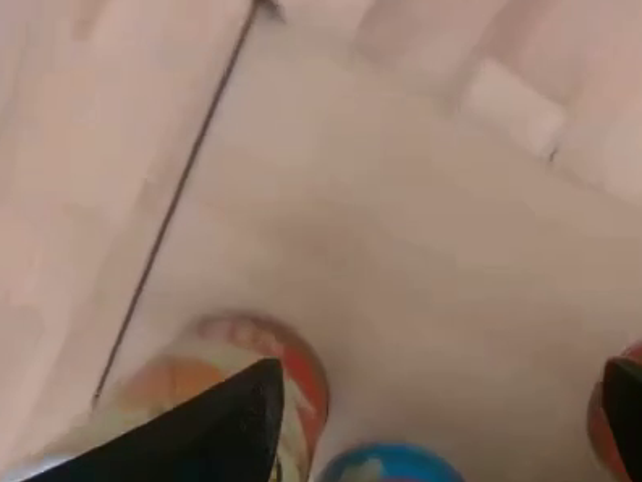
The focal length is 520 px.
What side-to-side motion aligns the claw with the corn can at (228, 340)?
(1) 7.4 centimeters to the left
(2) 7.4 centimeters to the right
(1)
How far past the fingertips, in the pointing direction, is the corn can at (228, 340)?
(1) 14.8 centimeters
(2) 7.5 centimeters
(3) 29.2 centimeters
(4) 3.8 centimeters
(2)
